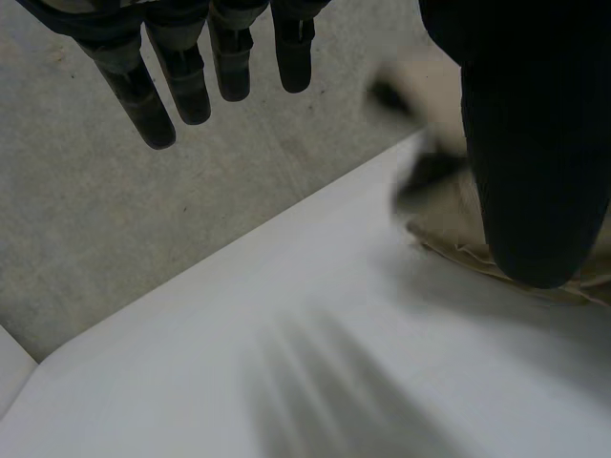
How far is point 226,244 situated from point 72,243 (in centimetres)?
26.6

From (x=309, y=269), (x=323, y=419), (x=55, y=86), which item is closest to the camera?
(x=323, y=419)

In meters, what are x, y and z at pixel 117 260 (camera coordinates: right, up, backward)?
(-0.341, -0.050, -0.675)

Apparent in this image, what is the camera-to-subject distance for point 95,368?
52.5 cm

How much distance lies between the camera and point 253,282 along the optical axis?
53.9cm

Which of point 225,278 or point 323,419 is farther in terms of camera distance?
point 225,278

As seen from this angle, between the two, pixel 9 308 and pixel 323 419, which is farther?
pixel 9 308

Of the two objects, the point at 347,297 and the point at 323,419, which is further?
the point at 347,297

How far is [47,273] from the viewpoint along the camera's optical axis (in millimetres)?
642

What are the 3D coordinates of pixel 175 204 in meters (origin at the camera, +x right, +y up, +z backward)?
(-0.242, 0.051, -0.690)

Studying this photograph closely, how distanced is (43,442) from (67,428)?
0.03 m

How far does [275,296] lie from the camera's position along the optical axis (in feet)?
1.57

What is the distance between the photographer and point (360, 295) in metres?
0.40

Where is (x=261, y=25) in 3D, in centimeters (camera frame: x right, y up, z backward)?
(-8.3, 37.8, -67.9)

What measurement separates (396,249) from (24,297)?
62.8 centimetres

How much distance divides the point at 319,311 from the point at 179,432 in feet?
0.58

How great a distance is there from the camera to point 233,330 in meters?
0.46

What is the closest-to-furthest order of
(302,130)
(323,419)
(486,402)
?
(486,402), (323,419), (302,130)

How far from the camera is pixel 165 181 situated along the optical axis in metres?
0.68

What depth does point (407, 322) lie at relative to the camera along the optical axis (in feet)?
1.10

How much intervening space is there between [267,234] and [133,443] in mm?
389

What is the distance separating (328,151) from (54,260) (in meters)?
0.54

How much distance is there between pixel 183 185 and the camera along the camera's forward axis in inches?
27.11
